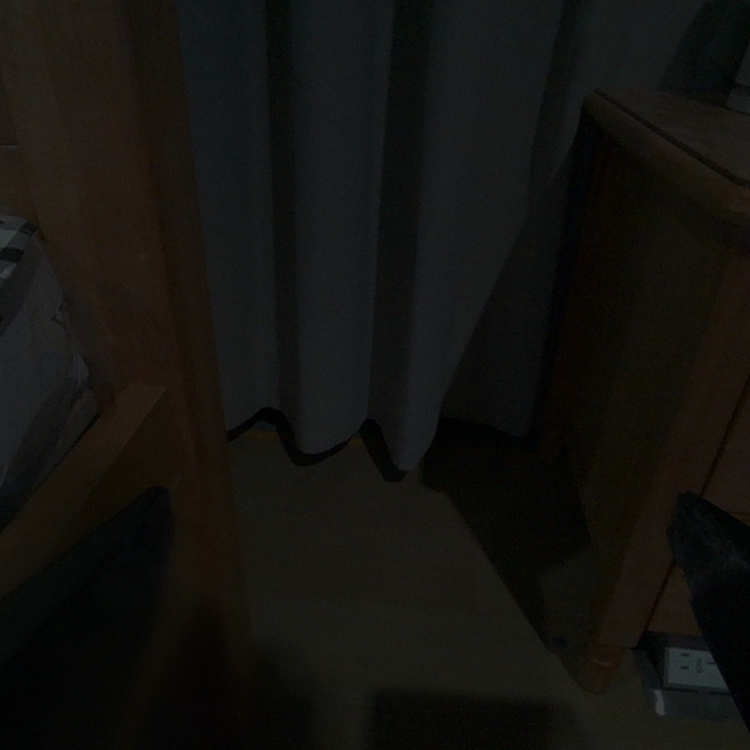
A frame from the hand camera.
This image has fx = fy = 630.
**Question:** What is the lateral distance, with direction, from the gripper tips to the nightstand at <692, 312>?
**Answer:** 21.4 cm to the right

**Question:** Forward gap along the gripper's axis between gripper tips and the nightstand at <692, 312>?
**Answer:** 30.9 cm

